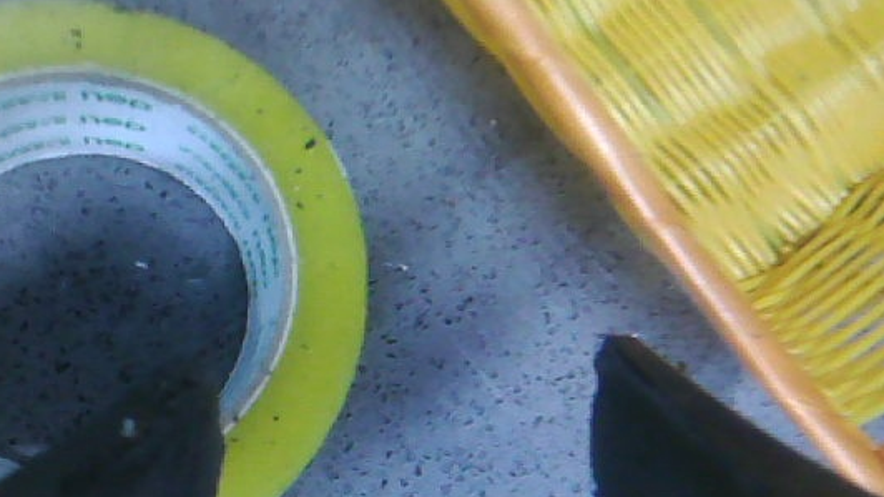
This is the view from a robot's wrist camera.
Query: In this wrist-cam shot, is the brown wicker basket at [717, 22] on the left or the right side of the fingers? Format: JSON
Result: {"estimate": "right"}
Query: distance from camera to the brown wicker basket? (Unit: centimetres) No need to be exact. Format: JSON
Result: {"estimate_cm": 27}
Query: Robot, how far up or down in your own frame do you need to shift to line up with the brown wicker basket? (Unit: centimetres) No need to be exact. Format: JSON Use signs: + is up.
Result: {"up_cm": 3}
